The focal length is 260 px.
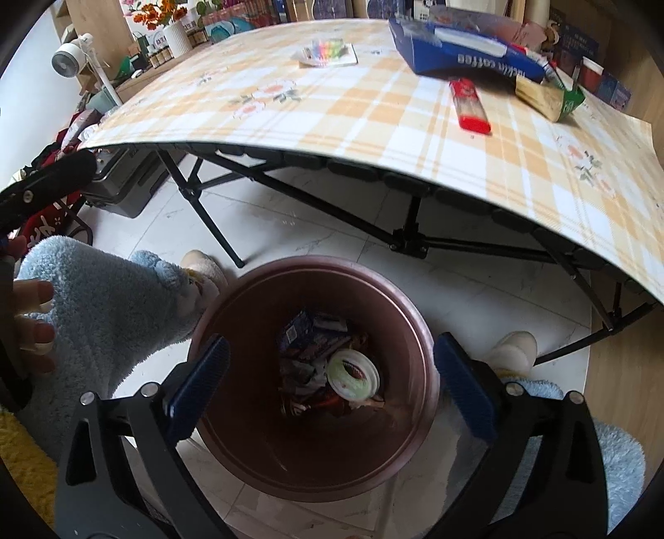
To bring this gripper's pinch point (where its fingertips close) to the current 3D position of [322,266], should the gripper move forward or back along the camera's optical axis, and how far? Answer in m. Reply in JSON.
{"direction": "forward", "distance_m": 0.149}

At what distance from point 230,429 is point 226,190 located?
0.807 metres

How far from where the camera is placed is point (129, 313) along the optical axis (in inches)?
10.02

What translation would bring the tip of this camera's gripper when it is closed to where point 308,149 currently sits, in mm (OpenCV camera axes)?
(-14, -101, 2)

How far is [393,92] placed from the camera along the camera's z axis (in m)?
0.160

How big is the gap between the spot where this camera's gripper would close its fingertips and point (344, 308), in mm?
208

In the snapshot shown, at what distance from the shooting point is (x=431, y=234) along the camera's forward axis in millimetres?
669

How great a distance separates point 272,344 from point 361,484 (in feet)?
0.806

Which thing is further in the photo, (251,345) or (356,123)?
(251,345)

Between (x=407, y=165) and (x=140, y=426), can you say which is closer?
(x=140, y=426)

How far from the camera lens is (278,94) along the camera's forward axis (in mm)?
175

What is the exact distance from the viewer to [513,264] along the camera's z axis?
597 mm

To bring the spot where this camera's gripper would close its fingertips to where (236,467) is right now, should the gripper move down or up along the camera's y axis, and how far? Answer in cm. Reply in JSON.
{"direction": "down", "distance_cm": 15.9}

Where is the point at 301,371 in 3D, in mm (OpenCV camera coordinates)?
(-51, 172, 393)

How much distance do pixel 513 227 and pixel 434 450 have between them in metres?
0.560

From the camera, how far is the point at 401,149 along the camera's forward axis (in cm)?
12.5

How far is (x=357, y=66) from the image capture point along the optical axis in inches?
7.67

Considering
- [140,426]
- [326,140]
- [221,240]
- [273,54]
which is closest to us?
[140,426]

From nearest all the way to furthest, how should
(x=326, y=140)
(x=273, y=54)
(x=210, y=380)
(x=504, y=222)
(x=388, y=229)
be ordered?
(x=210, y=380) < (x=504, y=222) < (x=326, y=140) < (x=273, y=54) < (x=388, y=229)

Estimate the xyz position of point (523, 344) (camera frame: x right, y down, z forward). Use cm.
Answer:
(41.9, 17.1, 42.9)

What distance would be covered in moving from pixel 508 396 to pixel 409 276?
0.577 metres

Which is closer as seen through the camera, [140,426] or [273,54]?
[140,426]

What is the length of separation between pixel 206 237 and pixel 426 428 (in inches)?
30.96

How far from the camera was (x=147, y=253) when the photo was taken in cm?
38.0

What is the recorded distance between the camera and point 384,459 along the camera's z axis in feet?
0.623

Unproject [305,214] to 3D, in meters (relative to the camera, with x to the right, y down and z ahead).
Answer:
(-0.080, -0.153, 0.745)

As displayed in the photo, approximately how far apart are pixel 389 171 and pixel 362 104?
72 mm
